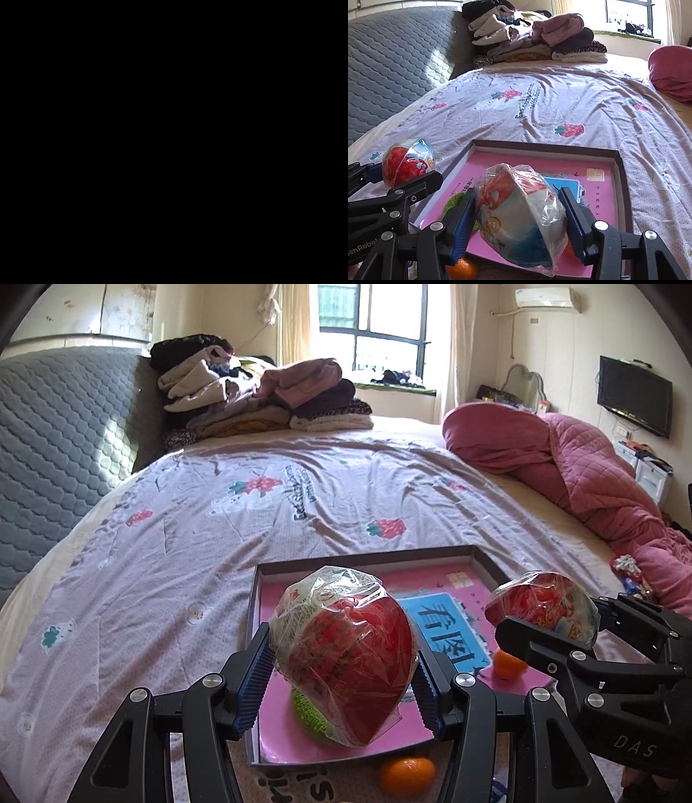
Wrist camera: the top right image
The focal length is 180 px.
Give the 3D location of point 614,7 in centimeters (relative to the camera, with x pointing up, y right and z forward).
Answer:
(241.5, 170.7, 219.4)

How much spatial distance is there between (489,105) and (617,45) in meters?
2.57

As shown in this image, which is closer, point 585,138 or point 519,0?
point 585,138

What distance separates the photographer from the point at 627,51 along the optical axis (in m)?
2.10

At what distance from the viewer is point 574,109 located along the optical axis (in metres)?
0.49

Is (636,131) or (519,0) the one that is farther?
(519,0)

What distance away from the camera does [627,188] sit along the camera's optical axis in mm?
217

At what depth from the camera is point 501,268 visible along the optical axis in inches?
6.42

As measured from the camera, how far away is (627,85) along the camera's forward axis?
59.2 centimetres

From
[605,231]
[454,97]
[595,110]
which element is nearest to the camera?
[605,231]

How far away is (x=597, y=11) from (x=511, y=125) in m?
3.27

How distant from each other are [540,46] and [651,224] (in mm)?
1229

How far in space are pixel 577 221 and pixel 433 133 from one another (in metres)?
0.48

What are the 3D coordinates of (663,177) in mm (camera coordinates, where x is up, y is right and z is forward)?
(-68, 269, 246)

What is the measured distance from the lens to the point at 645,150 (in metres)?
0.31

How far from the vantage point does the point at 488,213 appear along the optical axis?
87 millimetres

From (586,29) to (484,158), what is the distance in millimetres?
1088

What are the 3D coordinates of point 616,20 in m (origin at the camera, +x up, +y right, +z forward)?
(2.184, 1.744, 2.325)

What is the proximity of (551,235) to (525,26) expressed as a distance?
1524mm

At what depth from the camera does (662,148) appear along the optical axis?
309 millimetres

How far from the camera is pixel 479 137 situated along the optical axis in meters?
0.43

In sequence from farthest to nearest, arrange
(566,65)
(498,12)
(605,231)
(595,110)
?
(498,12) → (566,65) → (595,110) → (605,231)

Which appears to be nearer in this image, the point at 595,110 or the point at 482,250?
the point at 482,250
